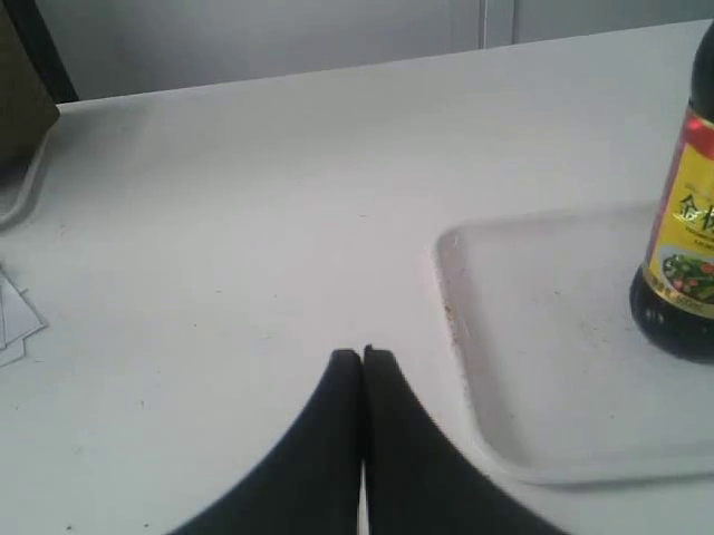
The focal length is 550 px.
- Please report the distance between the lens and the tray near (537, 368). (Unit: mm) A rough figure will do.
= 297
- Identify whichever of the point at (453, 242) and the point at (662, 447) lies farther from the camera.
= point at (453, 242)
- Distance from camera: which is greater, the point at (353, 112) or the point at (116, 75)?
= point at (116, 75)
- Give me the range from the camera to the point at (74, 183). (Unit: mm) A rough figure will do.
= 522
- how far away is the point at (549, 412) from the camera in this shot
(Unit: mm) A rough figure will do.
= 275
